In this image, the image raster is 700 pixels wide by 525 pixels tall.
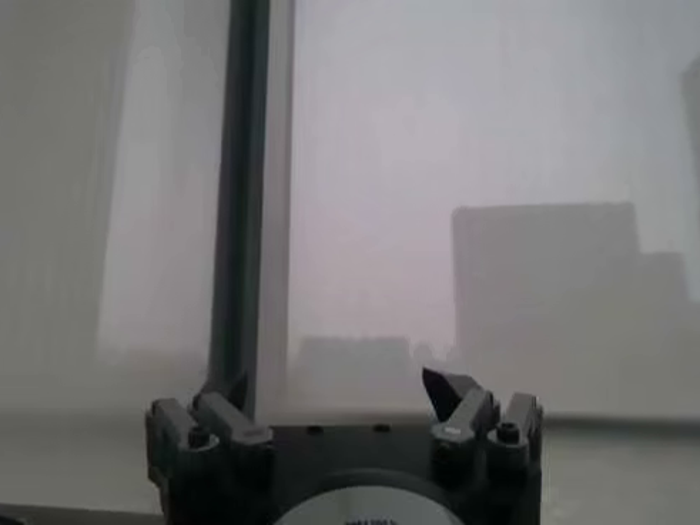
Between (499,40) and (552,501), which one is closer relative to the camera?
(552,501)

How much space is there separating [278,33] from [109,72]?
416 millimetres

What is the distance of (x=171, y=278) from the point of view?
1.018 m

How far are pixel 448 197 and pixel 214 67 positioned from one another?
635 millimetres

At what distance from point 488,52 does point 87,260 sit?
1032 millimetres

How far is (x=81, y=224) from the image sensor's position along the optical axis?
102.6 centimetres

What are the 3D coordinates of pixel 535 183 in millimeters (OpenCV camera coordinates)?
(395, -169, 1040)

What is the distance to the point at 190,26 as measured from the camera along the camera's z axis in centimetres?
111.8

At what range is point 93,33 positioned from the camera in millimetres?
1090

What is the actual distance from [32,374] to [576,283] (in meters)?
1.163

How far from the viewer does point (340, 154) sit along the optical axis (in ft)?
3.527

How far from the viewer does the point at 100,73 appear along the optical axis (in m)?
1.080

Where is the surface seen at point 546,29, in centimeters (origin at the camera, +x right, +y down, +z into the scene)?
(45.2, -53.7, 112.2)

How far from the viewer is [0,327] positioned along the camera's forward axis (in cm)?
97.5

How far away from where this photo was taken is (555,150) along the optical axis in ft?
3.463

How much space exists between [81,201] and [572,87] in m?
1.138

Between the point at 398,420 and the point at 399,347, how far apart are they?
0.465 feet

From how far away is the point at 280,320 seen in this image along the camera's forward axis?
0.990 m

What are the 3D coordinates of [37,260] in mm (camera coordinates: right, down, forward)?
(-706, -5, 1006)
